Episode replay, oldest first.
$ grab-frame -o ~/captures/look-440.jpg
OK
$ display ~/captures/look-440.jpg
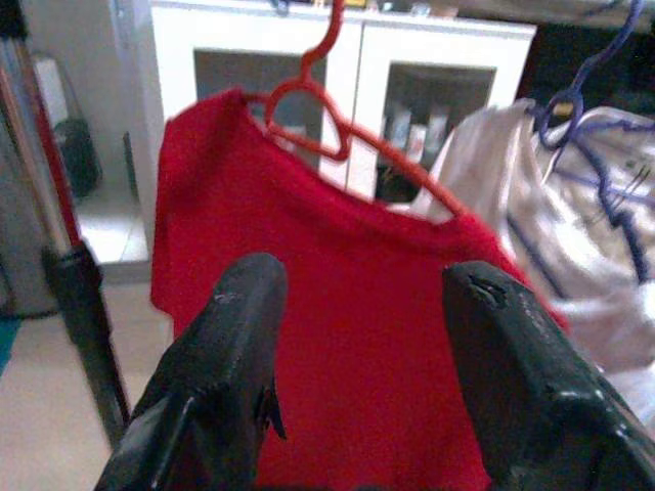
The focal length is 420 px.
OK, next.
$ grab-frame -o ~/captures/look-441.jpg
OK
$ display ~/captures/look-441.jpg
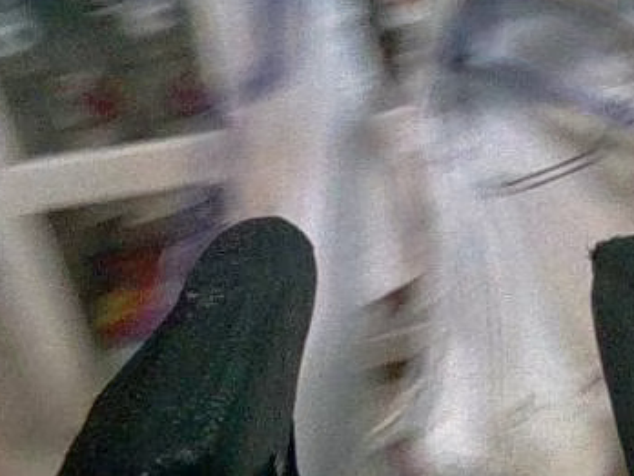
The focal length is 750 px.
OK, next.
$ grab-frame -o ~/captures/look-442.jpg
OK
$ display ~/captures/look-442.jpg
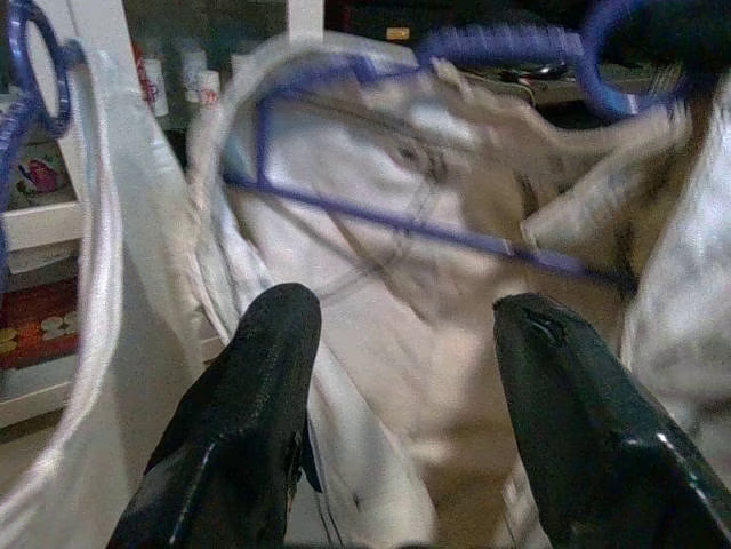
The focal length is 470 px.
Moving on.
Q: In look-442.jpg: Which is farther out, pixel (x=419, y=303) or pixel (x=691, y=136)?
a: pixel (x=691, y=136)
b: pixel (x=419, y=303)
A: b: pixel (x=419, y=303)
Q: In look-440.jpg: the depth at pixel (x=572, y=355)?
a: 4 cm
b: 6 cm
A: b: 6 cm
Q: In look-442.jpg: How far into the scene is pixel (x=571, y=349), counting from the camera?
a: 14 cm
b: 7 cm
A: b: 7 cm
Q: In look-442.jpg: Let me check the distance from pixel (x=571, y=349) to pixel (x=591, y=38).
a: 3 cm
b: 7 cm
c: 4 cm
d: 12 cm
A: d: 12 cm
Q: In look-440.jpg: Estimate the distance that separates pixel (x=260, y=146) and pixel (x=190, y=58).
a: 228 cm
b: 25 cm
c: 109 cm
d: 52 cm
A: d: 52 cm
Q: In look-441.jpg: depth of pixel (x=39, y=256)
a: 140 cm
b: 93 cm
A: b: 93 cm
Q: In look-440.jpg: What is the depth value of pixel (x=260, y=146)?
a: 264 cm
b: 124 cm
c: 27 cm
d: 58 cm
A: c: 27 cm
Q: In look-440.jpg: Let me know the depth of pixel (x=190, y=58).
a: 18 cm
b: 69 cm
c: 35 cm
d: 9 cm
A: b: 69 cm
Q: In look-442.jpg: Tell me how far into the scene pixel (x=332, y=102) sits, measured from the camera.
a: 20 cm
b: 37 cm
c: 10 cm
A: a: 20 cm
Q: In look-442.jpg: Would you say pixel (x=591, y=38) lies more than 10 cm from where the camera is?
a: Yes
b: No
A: a: Yes
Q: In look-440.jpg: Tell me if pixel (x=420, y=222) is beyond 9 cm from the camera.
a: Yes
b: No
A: a: Yes
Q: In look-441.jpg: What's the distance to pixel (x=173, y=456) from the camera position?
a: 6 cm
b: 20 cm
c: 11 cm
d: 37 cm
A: a: 6 cm
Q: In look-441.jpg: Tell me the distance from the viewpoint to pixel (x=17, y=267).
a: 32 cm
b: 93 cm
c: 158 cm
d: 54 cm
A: b: 93 cm
